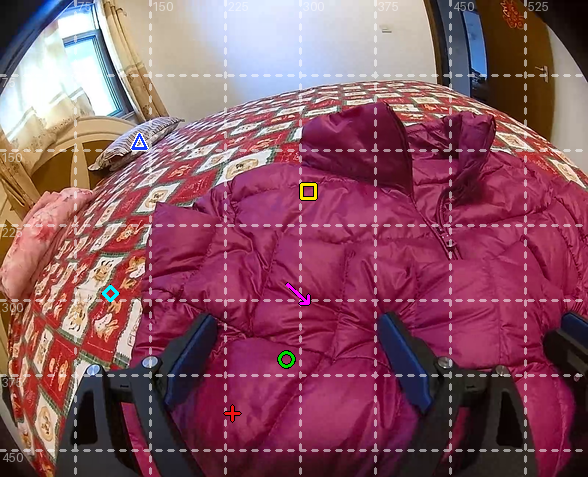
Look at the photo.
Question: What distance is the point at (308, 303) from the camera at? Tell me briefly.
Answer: Maybe 116 mm.

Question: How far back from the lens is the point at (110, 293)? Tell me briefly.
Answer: 200 mm.

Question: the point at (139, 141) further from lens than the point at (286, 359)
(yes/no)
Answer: Yes.

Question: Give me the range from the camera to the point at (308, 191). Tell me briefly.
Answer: Roughly 167 mm from the viewpoint.

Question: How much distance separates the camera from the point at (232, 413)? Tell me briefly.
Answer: Maybe 76 mm.

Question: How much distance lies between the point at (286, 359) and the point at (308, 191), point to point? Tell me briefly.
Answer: 120 mm or so.

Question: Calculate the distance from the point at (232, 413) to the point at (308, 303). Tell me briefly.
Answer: 67 mm

